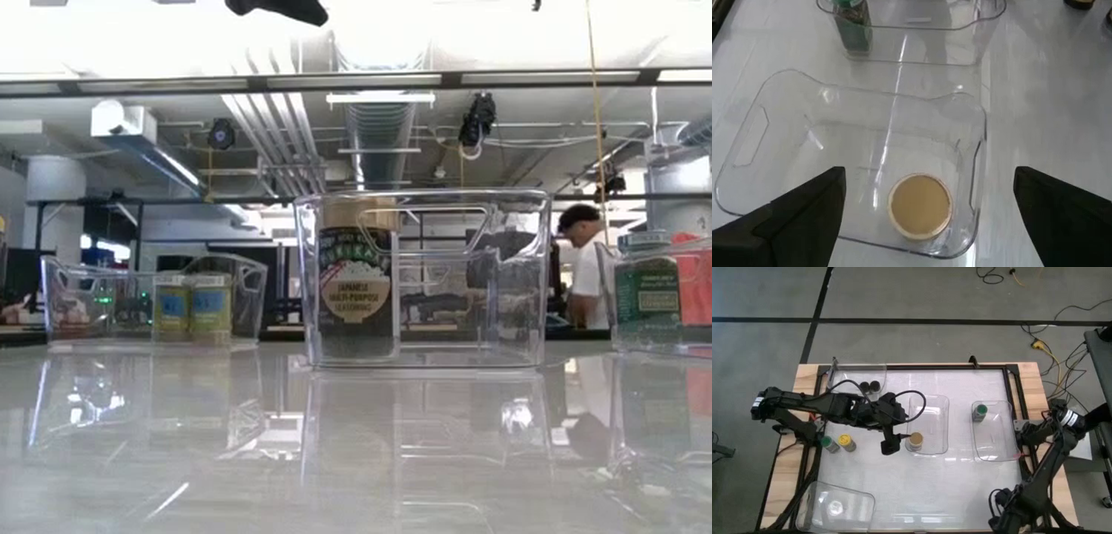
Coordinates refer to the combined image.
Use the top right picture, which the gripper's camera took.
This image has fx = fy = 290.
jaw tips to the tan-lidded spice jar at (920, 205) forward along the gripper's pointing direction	12.4 centimetres
